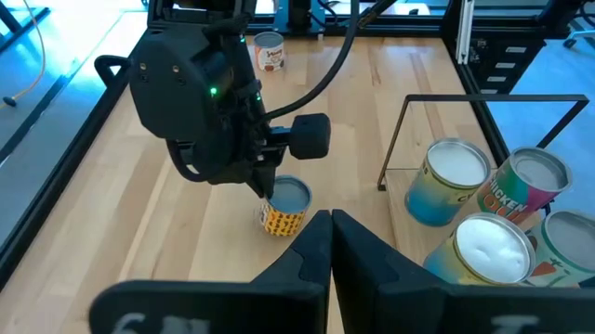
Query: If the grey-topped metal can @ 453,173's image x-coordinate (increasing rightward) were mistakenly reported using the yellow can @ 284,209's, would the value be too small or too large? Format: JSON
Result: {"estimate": "too small"}
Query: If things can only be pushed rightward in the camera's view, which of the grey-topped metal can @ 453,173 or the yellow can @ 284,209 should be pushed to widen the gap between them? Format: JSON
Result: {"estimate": "the grey-topped metal can"}
